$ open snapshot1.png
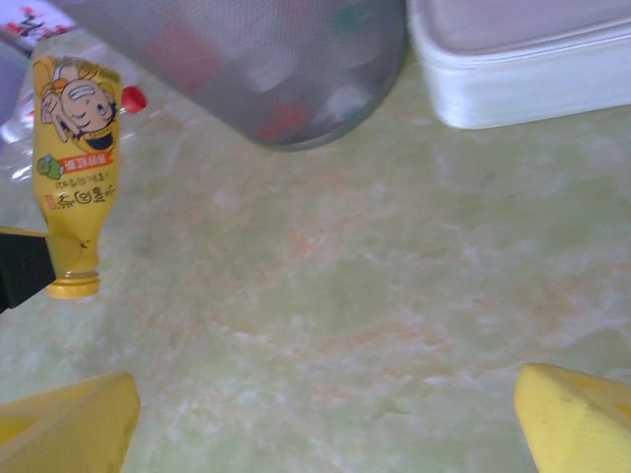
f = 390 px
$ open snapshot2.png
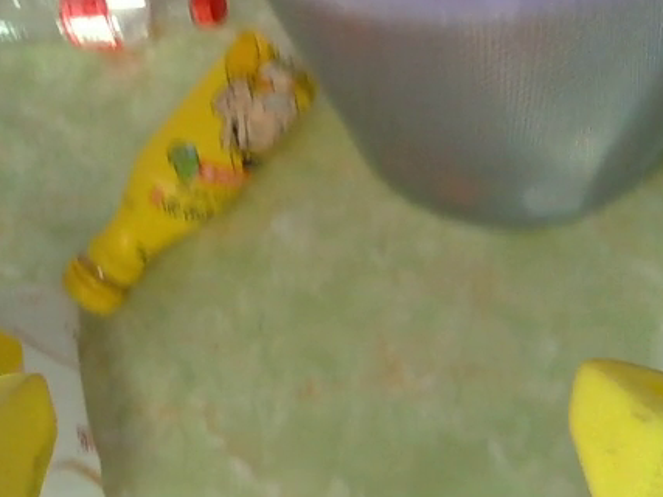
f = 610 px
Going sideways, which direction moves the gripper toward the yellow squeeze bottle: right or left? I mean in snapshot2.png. Left
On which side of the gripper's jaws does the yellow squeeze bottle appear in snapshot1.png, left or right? Left
